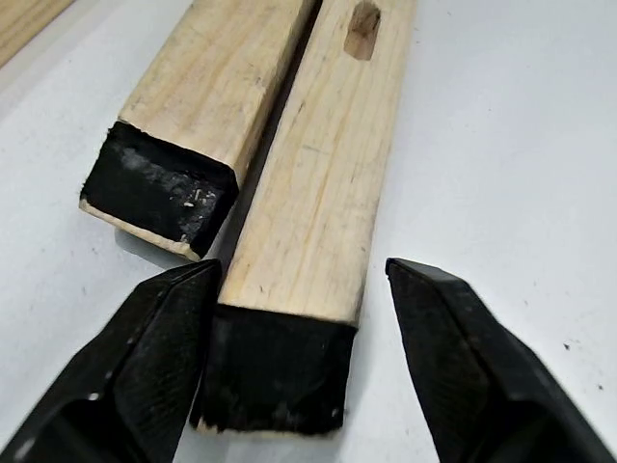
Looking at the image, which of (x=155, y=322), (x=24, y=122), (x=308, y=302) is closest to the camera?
(x=155, y=322)

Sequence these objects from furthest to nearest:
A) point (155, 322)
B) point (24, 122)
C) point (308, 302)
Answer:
1. point (24, 122)
2. point (308, 302)
3. point (155, 322)

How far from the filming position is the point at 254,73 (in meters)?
0.103

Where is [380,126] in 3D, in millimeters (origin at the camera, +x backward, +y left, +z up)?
(-107, -27, 45)

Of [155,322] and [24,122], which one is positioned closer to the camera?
[155,322]

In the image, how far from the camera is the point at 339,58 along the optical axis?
0.369 ft

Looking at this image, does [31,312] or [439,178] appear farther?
[439,178]

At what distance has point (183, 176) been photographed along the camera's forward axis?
90 mm

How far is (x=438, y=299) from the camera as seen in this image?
67mm

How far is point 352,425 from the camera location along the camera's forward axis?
0.295ft

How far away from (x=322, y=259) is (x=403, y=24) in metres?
0.112

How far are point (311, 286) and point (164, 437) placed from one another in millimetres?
50

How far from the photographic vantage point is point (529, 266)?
0.391 ft

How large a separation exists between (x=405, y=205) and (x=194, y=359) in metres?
0.093

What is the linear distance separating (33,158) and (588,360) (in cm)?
22.2

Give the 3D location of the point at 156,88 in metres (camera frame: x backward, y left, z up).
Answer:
(-0.093, 0.048, 0.051)

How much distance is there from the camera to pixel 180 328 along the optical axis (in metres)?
0.072

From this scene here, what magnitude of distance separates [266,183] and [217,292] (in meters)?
0.037

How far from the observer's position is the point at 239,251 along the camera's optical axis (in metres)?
0.087

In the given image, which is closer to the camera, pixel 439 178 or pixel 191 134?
pixel 191 134

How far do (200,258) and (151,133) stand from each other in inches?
1.60

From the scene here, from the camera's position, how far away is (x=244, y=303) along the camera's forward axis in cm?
8.1

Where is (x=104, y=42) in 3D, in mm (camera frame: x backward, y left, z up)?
(-124, 86, 88)
